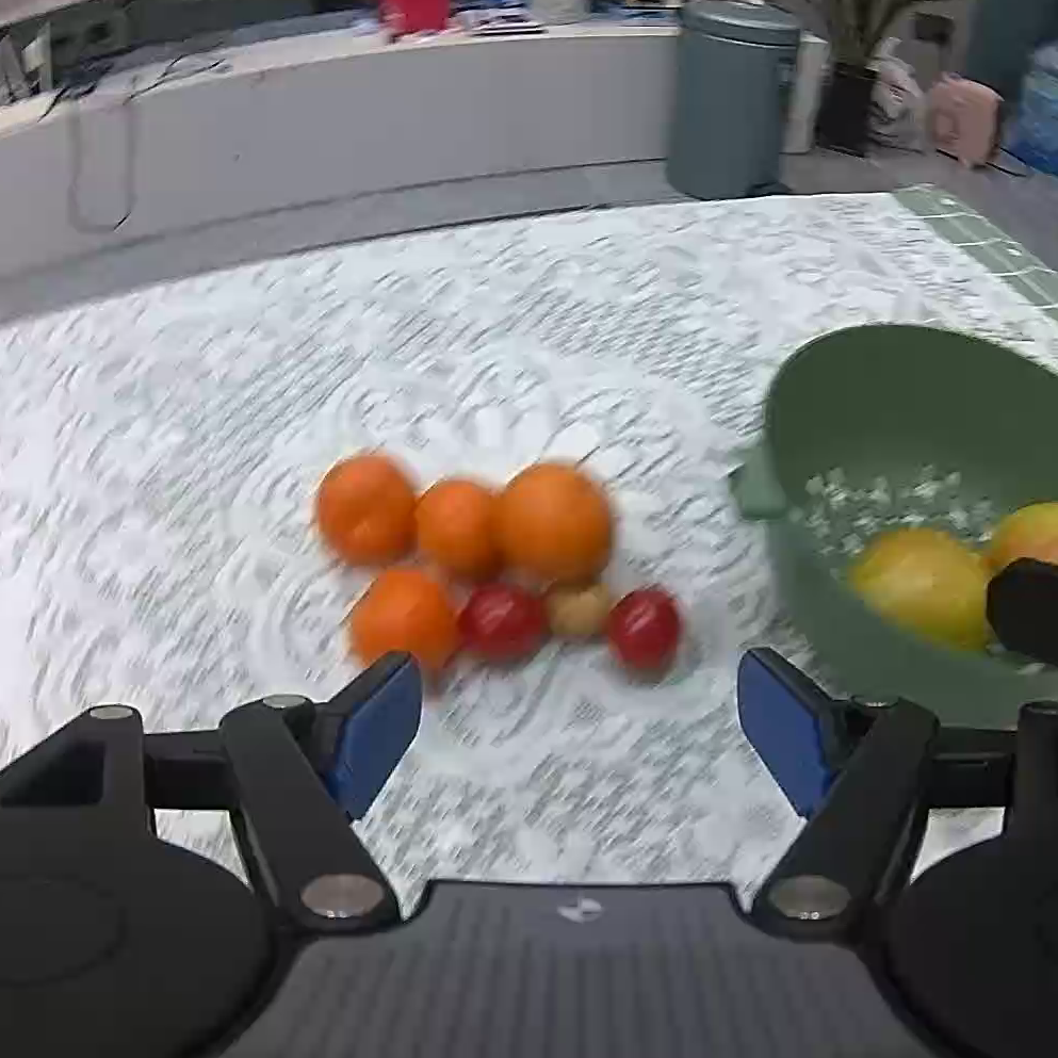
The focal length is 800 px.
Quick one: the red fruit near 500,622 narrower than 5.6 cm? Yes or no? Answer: yes
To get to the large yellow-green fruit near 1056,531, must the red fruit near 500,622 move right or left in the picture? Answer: right
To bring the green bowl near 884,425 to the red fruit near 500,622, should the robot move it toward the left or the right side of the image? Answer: left
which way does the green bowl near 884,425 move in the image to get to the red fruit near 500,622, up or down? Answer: down
